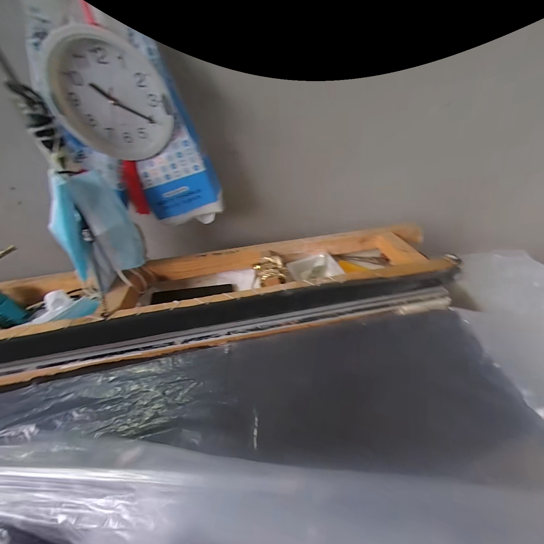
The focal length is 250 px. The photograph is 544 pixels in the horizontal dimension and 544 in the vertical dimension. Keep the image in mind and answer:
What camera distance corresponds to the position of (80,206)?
1.201ft

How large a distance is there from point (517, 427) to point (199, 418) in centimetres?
45.1

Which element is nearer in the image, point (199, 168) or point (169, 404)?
point (169, 404)

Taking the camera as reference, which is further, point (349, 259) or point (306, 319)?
point (349, 259)

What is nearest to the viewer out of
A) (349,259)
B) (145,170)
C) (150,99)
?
(150,99)

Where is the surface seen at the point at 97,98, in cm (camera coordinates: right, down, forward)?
(-25.3, -25.1, 36.0)

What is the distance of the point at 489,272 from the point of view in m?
0.725

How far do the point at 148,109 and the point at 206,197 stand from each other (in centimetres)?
15.5

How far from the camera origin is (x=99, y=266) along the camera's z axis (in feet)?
1.343

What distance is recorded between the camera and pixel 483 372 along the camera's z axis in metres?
0.394

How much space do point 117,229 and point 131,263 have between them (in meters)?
0.068

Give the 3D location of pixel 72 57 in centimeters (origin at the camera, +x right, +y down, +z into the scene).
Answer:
(-26.2, -28.2, 32.6)

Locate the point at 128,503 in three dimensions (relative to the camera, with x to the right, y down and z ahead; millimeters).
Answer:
(-117, 189, 204)

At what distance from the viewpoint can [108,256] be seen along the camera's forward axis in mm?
416

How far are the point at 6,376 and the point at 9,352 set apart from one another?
0.047m

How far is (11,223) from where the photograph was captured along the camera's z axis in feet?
1.543

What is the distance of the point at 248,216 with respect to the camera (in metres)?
0.740

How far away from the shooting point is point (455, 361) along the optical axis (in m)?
0.407

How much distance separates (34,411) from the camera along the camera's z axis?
36.4 cm

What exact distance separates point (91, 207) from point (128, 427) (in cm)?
32.6

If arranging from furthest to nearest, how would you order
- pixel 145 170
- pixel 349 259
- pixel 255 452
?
pixel 349 259 > pixel 145 170 > pixel 255 452

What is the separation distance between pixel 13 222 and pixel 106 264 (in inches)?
8.93
